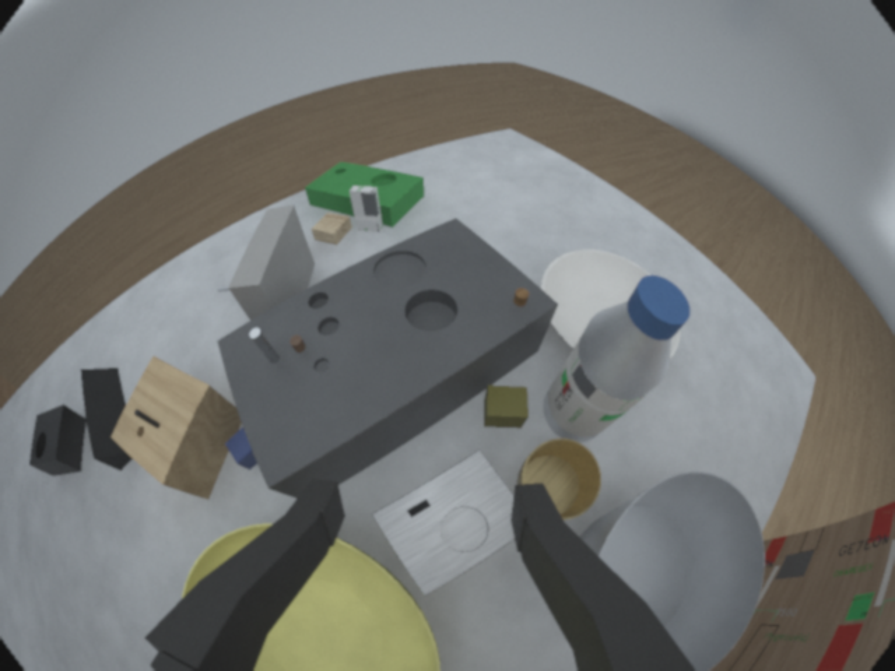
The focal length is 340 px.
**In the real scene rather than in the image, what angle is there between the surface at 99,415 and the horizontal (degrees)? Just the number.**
47

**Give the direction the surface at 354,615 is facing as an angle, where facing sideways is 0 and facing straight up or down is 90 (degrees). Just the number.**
90

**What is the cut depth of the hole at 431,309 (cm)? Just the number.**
1.3

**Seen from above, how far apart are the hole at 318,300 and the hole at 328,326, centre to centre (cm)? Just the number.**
2.6

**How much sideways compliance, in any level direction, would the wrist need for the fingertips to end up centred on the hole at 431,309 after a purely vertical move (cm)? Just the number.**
12.5

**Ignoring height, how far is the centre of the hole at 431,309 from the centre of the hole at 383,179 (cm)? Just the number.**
24.2

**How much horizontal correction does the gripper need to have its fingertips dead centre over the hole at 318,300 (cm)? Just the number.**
15.7

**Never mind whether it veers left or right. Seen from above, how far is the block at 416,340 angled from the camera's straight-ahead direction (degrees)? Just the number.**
53

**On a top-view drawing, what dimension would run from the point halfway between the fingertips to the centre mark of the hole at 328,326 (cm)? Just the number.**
13.1

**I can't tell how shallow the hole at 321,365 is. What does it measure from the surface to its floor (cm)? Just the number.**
0.4

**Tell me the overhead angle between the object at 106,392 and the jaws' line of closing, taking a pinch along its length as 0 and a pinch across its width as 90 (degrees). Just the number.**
42

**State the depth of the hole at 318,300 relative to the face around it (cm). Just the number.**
0.8

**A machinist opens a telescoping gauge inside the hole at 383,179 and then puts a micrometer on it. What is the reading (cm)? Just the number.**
3.2

